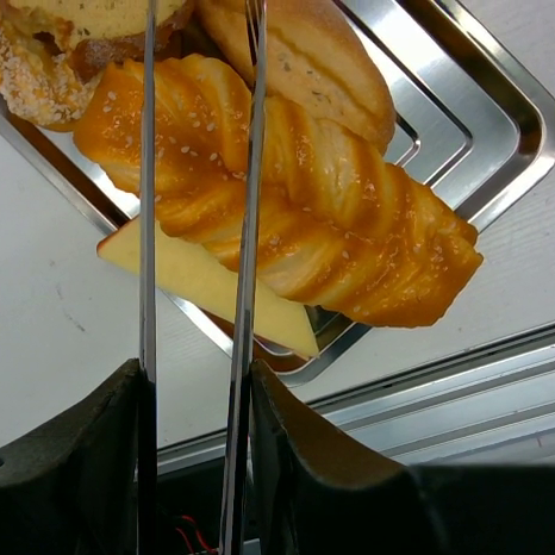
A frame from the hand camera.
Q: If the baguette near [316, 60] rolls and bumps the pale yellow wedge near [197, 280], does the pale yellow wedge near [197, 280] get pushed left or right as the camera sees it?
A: left
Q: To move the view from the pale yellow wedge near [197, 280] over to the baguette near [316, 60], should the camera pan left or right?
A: right
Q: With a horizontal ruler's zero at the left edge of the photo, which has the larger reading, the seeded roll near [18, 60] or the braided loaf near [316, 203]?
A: the braided loaf
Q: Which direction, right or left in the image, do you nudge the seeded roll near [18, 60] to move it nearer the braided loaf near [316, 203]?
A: right
